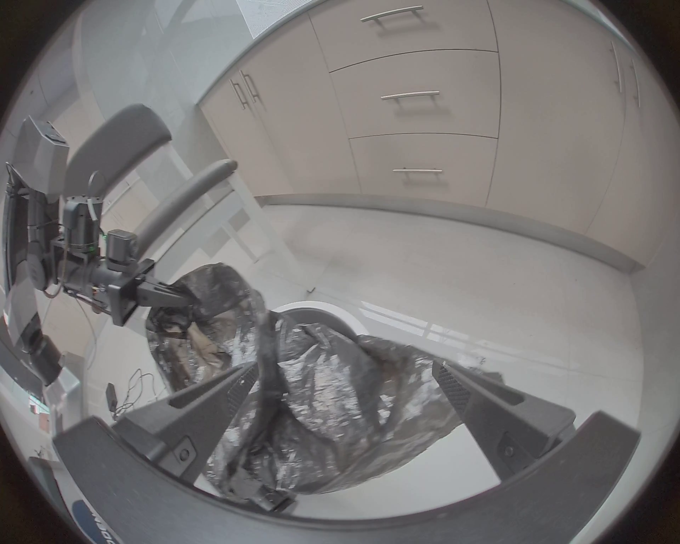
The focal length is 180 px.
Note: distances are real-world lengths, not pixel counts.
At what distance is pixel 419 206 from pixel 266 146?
0.720 m

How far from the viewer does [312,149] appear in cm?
62.6

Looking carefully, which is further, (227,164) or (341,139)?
(341,139)

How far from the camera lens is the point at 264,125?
60.6 centimetres

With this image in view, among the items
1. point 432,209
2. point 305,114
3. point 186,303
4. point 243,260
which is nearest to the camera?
point 186,303

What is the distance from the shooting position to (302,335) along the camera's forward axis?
0.539 ft

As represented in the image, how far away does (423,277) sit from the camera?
0.524 m

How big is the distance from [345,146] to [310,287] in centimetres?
49.9

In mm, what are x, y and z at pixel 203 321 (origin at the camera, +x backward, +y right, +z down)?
(-208, -186, 66)

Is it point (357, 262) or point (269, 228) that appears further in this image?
point (357, 262)

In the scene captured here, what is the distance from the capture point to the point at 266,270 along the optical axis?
0.749 metres

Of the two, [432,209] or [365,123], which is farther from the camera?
[432,209]

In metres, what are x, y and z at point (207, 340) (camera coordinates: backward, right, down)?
(-0.210, -0.184, 0.094)

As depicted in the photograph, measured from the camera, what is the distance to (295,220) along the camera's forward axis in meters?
0.935

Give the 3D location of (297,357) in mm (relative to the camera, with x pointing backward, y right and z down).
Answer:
(-152, -38, 75)

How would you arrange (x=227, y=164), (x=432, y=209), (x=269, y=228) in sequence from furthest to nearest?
(x=432, y=209) → (x=269, y=228) → (x=227, y=164)

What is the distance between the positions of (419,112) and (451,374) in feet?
1.904

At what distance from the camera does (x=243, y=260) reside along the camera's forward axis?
85.1cm

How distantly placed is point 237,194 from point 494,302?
678 mm

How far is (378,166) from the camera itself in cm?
56.6

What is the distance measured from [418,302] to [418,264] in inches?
5.29

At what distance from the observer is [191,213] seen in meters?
0.273

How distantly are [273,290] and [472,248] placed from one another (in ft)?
2.368
